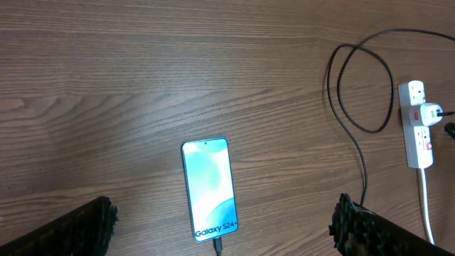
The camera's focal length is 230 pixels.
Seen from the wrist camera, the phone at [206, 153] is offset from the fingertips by 34 millimeters to the left.
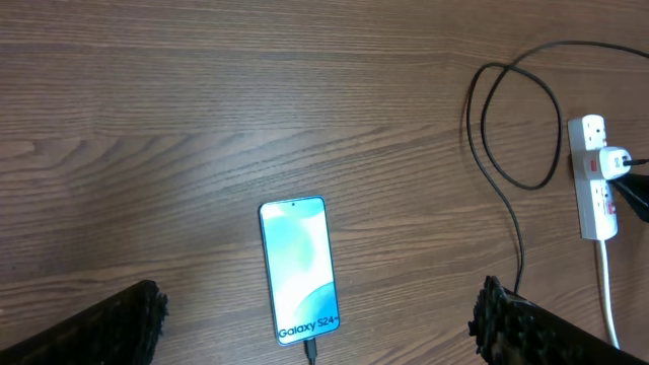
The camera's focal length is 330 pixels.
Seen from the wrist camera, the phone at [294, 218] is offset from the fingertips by 34 millimeters to the left.
